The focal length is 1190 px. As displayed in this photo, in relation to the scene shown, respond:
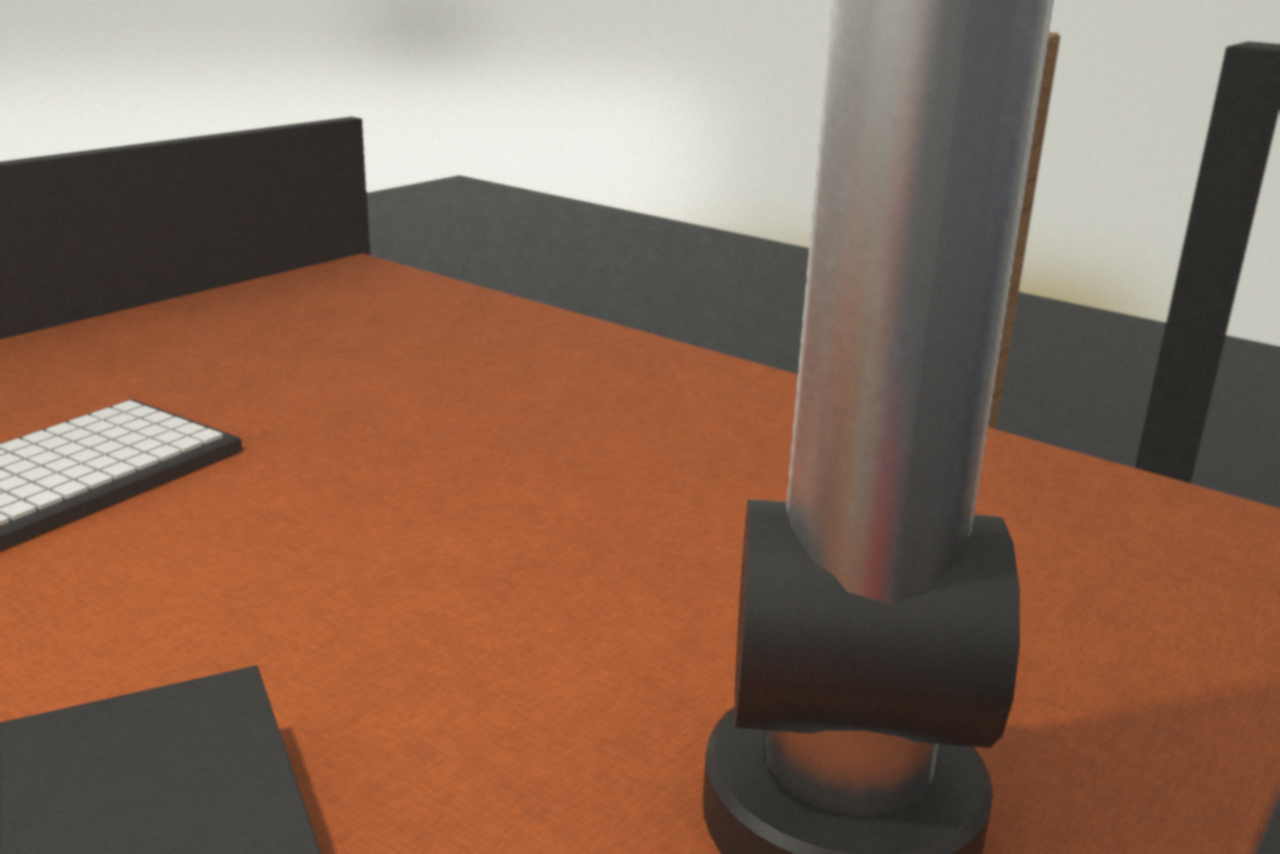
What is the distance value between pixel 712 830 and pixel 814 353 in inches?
9.01

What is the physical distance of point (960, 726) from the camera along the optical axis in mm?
484

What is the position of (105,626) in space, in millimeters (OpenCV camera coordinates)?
(-310, 116, 692)

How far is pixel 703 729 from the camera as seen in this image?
623mm

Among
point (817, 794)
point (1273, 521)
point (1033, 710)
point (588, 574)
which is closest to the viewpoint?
point (817, 794)

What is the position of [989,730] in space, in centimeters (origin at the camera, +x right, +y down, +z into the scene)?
(14.2, 12.3, 48.4)

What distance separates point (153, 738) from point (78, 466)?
1.242 feet

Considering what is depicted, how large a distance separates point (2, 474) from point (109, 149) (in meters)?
0.468

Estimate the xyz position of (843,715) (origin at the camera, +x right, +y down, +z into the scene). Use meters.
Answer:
(0.083, 0.118, 0.487)

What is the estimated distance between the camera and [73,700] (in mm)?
628

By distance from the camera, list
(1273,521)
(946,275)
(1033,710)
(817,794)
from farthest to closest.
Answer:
1. (1273,521)
2. (1033,710)
3. (817,794)
4. (946,275)

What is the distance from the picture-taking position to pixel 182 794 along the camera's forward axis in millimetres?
501

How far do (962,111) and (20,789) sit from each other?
18.14 inches

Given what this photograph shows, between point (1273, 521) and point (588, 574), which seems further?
point (1273, 521)

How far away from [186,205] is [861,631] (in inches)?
39.74

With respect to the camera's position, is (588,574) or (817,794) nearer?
(817,794)

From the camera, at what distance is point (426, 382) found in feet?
3.497

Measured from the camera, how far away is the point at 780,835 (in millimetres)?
504

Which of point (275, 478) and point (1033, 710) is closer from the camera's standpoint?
point (1033, 710)

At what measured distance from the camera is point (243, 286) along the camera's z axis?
51.73 inches

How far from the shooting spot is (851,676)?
475mm

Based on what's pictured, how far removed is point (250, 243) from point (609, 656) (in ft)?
2.740

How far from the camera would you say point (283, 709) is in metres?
0.627
